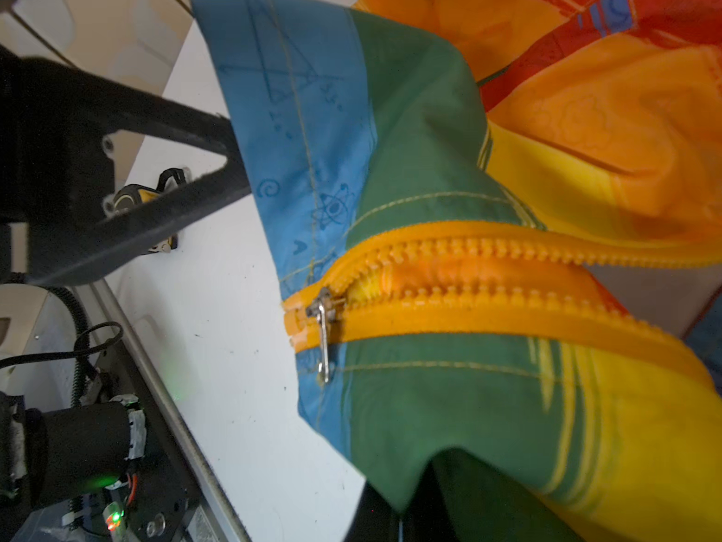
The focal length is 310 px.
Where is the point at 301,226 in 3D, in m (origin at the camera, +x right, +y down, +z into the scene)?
(-0.020, -0.015, 0.114)

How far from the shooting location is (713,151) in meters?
0.099

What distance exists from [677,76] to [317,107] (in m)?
0.139

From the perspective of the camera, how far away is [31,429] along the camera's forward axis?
26.0 cm

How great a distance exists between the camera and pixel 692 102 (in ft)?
0.338

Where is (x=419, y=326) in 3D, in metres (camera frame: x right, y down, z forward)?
(0.014, 0.012, 0.073)

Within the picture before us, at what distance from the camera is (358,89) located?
4.32 inches

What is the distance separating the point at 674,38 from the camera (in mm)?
111

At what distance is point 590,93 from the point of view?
0.123 meters

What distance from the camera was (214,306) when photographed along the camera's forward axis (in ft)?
0.945

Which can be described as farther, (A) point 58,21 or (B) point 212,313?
(A) point 58,21

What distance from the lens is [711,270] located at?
4.13 inches

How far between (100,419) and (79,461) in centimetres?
2.8

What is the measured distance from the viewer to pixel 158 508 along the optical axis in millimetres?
269

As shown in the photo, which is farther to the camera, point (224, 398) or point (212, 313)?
point (212, 313)

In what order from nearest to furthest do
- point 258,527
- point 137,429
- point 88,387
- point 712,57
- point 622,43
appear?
point 712,57, point 622,43, point 258,527, point 137,429, point 88,387

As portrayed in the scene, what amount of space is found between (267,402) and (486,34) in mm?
260

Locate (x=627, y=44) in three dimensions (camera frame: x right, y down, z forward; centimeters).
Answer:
(11.6, -9.3, 12.0)

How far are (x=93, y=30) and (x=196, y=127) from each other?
1.446 feet

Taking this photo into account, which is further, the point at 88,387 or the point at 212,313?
the point at 88,387

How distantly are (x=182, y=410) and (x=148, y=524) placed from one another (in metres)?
0.077

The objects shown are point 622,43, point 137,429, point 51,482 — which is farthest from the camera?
point 137,429

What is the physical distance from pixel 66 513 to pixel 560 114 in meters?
0.503
